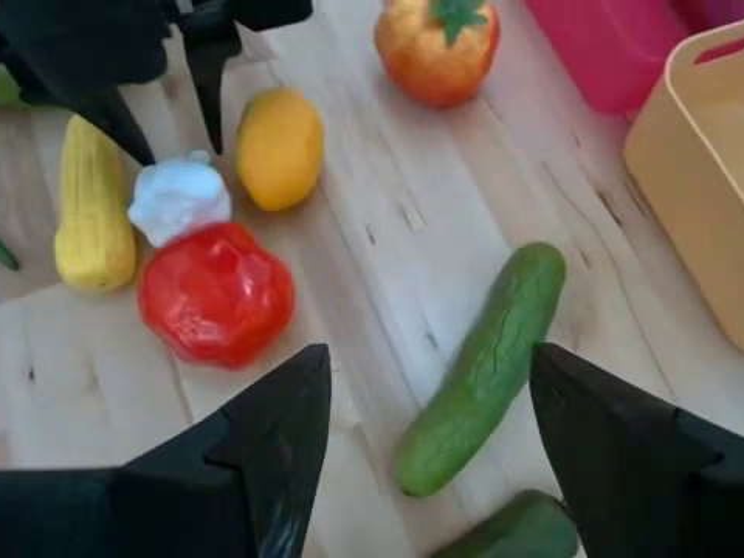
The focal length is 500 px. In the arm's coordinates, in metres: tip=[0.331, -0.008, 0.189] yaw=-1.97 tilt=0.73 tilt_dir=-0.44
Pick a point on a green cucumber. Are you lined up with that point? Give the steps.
Green cucumber: at (485, 365)
Going straight down, the gripper lands at: (391, 434)
Error right in the image ≈ 0.048 m
Error up in the image ≈ 0.033 m
Image right, in the arm's axes = (cos(yaw), sin(yaw)) = (cos(-1.97), sin(-1.97)) = (-0.389, -0.921)
Image up, in the arm's axes = (-sin(yaw), cos(yaw)) = (0.921, -0.389)
Move = error right × image right + error up × image up = 0.048 × (-0.389, -0.921) + 0.033 × (0.921, -0.389) = (0.012, -0.057) m
New position = tip + move = (0.331, -0.008) + (0.012, -0.057) = (0.343, -0.065) m
Length of the move = √(0.012² + (-0.057)²) = 0.058 m
Lined up (within 0.02 m)? 0.058 ≥ 0.02, so no
